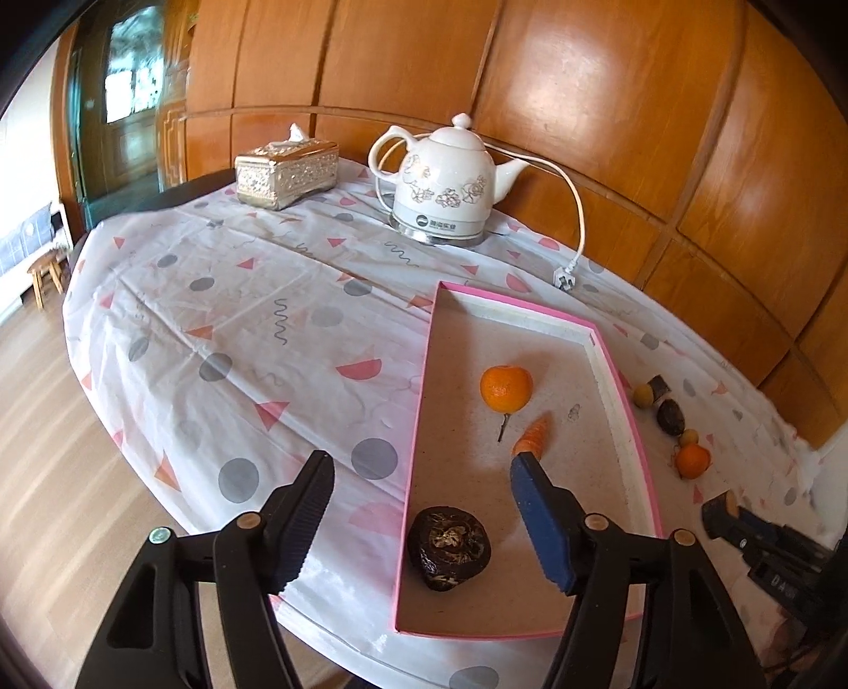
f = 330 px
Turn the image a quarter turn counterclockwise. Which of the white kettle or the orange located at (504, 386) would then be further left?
the white kettle
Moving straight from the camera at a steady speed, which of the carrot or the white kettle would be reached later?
the white kettle
